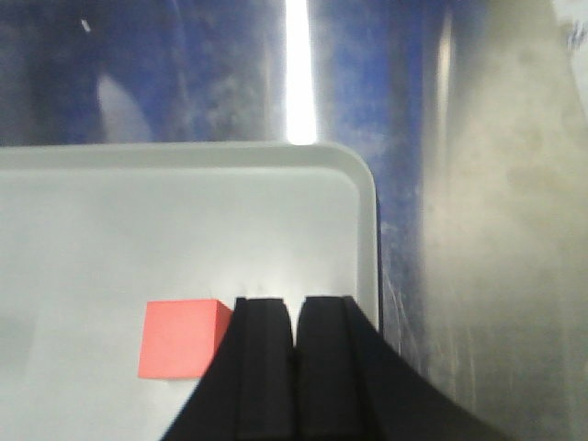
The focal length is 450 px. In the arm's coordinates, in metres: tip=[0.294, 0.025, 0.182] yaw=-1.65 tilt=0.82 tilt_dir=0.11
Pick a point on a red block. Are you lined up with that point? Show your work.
Red block: pixel (182, 330)
Spot straight below the gripper: (295, 317)
Error right in the image: about -0.068 m
Error up in the image: about 0.012 m (measured parallel to the ground, though from here the point appears below the landing spot)
Image right, in the arm's axes = (cos(yaw), sin(yaw)) = (cos(-1.65), sin(-1.65)) = (-0.079, -0.997)
Image up, in the arm's axes = (-sin(yaw), cos(yaw)) = (0.997, -0.079)
Move = error right * image right + error up * image up = -0.068 * (-0.079, -0.997) + 0.012 * (0.997, -0.079) = (0.017, 0.067) m
Goal = tip + move = (0.294, 0.025) + (0.017, 0.067) = (0.311, 0.092) m
Distance to move = sqrt(0.017^2 + 0.067^2) = 0.069 m
Lined up (within 0.02 m)? 0.069 >= 0.02, so no
